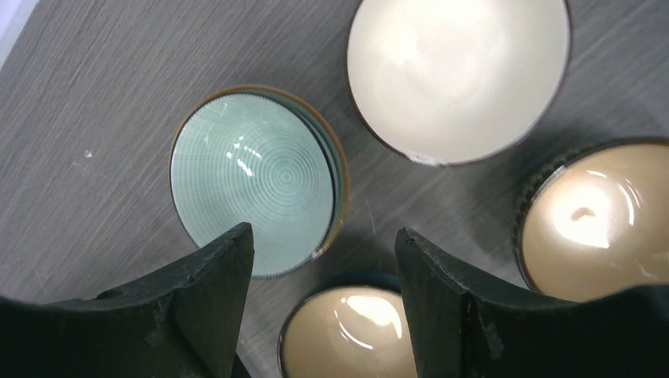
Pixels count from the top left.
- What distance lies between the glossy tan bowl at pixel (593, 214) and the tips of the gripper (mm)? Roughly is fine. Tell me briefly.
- Roughly 196 millimetres.
